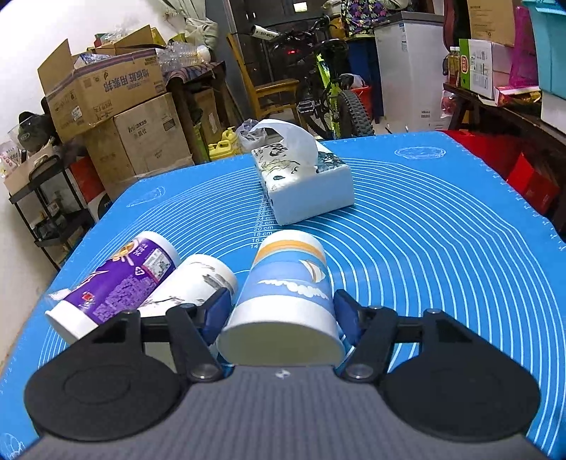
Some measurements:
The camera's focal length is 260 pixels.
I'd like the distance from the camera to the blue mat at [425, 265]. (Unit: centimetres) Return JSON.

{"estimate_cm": 19.7}

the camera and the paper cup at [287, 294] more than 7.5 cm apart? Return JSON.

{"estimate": true}

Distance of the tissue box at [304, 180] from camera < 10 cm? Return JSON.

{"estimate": false}

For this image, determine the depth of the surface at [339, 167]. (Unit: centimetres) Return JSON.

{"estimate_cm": 25.7}

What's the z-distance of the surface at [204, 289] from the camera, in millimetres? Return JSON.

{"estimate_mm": 155}

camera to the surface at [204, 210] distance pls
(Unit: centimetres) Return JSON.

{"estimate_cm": 34.9}

